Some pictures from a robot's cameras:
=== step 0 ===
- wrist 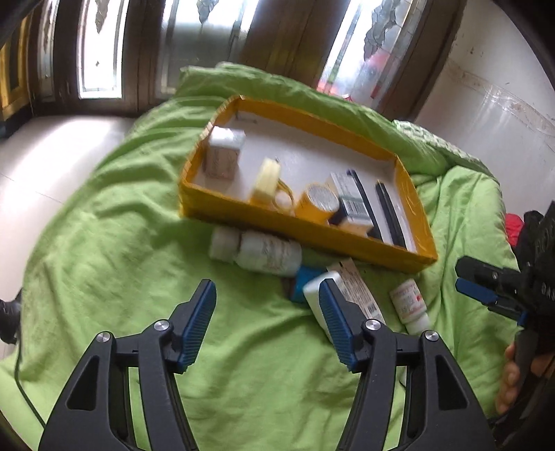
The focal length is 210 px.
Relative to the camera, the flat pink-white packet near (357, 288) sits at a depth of 7.3 in.
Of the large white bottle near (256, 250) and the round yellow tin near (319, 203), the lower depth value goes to the large white bottle.
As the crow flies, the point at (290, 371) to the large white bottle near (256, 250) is 4.0 in.
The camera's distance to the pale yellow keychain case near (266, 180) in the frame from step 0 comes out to 7.2 in.
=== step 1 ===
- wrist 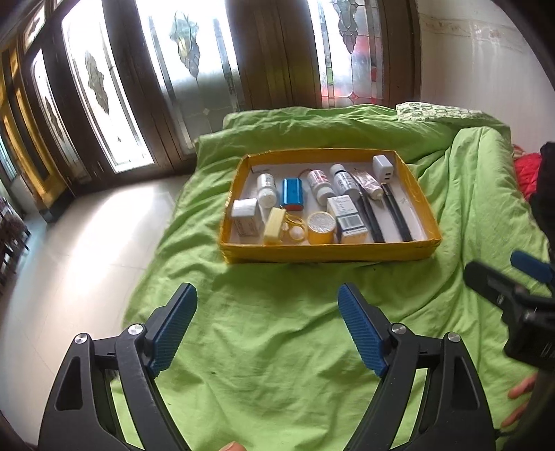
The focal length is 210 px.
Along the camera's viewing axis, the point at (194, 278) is 10.7 in out.
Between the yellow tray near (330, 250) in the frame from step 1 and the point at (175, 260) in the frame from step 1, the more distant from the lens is the point at (175, 260) in the frame from step 1.
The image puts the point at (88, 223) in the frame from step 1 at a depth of 51.7 in.
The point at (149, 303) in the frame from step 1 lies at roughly 10.6 in from the camera.
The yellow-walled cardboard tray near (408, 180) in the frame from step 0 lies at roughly 11.8 in from the camera.
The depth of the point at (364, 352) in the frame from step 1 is 2.8 in.
